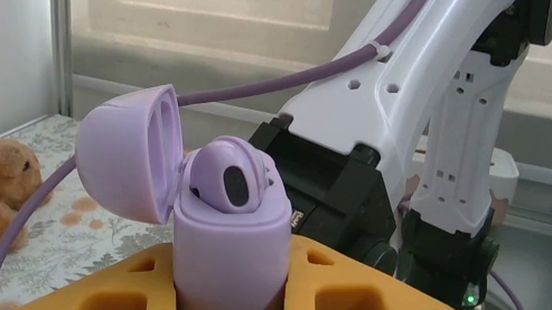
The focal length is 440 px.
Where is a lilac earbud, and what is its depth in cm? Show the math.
Position in the image: (228, 179)
Edges: (228, 137), (228, 213)
Size in pixels = 213 - 137 = 76 px
Physical size ~ 1.2 cm
Distance = focal length * physical size / size in pixels = 440 * 1.2 / 76 = 6.9 cm
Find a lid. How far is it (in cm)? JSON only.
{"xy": [129, 140], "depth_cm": 7.1}
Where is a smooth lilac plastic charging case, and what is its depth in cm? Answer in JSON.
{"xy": [231, 247], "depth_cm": 6.6}
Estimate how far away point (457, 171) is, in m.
0.398
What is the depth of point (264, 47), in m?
0.886
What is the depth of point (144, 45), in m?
0.979
